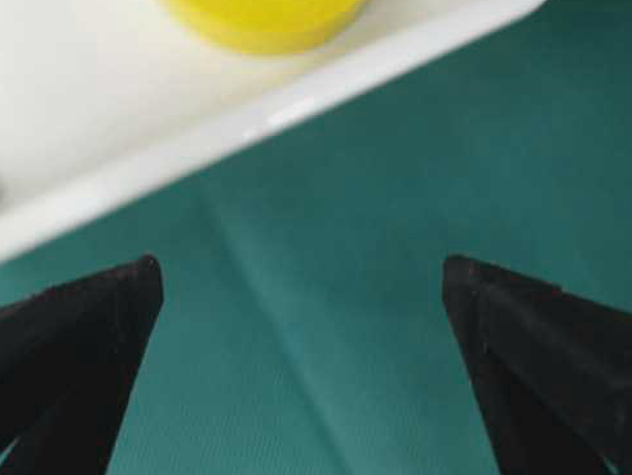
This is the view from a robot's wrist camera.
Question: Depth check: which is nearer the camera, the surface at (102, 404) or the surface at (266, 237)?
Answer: The surface at (102, 404)

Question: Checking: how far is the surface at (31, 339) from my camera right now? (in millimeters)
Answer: 104 mm

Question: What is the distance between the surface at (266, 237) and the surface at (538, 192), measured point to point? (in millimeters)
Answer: 87 mm

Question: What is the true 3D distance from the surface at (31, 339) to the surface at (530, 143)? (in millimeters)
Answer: 199 mm

